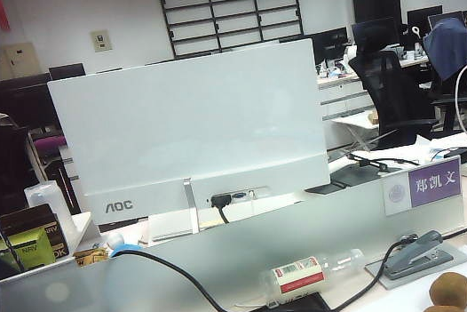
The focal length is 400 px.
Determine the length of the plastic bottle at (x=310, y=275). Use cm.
20.2cm
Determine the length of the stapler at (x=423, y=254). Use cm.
11.4cm
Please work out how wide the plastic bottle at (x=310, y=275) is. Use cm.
6.5cm
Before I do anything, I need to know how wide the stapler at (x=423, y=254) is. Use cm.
5.2cm
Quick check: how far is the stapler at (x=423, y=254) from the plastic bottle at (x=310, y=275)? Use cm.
21.9cm
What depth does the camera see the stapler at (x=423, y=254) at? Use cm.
76.2cm
